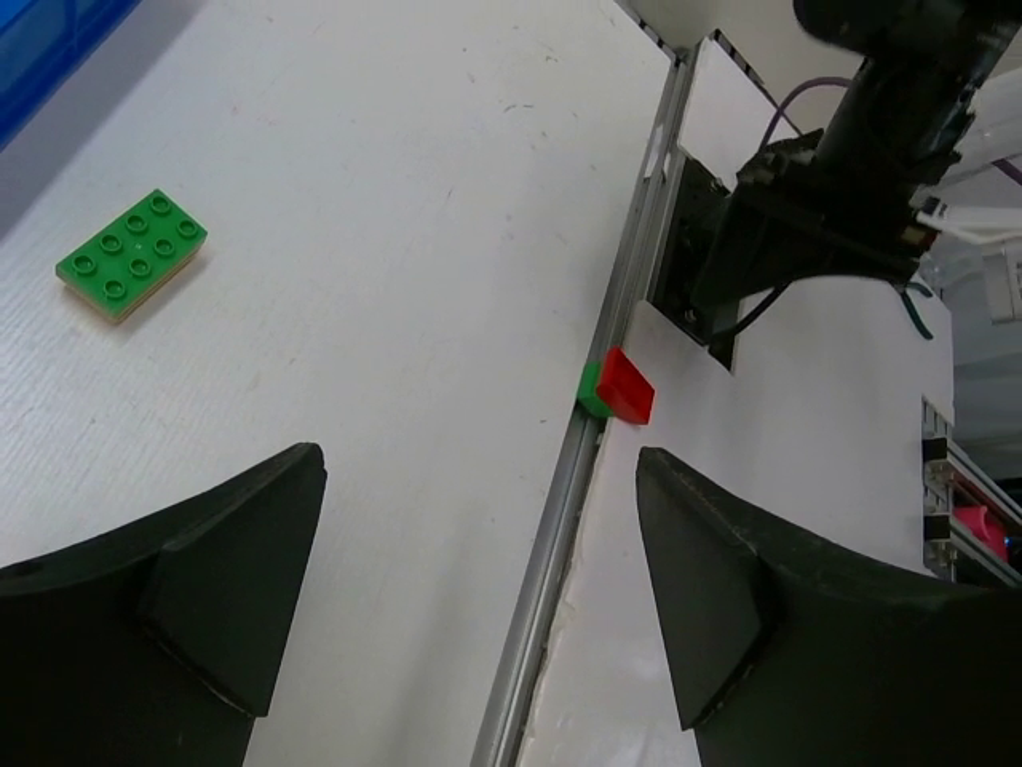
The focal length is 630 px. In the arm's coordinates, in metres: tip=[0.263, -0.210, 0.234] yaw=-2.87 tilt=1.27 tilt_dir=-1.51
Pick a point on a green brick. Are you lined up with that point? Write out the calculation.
Green brick: pixel (144, 248)
Going straight down, the gripper lands at: (250, 534)
Gap right in the picture ≈ -0.074 m
Gap up in the picture ≈ 0.130 m
Picture right, in the arm's axes = (cos(yaw), sin(yaw)) = (cos(-2.87), sin(-2.87)) = (-0.963, -0.268)
Picture up, in the arm's axes = (-sin(yaw), cos(yaw)) = (0.268, -0.963)
Move = gap right · picture right + gap up · picture up = -0.074 · (-0.963, -0.268) + 0.130 · (0.268, -0.963) = (0.106, -0.105) m
Goal = tip + move = (0.263, -0.210) + (0.106, -0.105) = (0.369, -0.315) m
Distance to move = √(0.106² + (-0.105)²) = 0.149 m
Lined up (within 0.02 m)? 0.149 ≥ 0.02, so no
